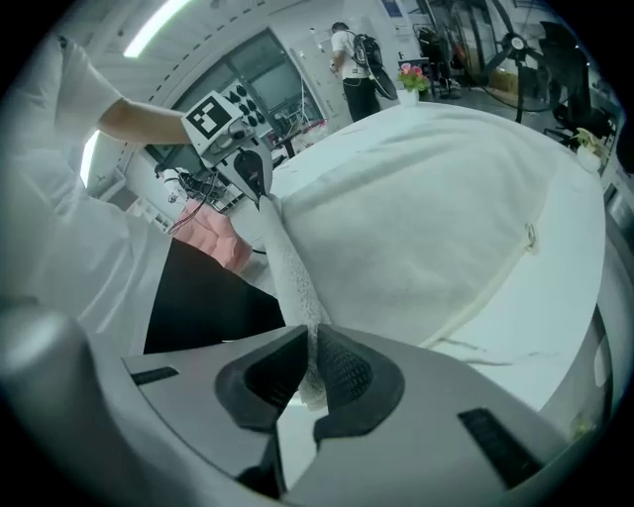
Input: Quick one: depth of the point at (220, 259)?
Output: Close to 108.6 centimeters.
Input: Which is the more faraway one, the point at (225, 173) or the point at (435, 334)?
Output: Probably the point at (225, 173).
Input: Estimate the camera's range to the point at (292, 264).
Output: About 14.3 centimeters from the camera.
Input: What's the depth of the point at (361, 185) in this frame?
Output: Maybe 22.0 centimeters.
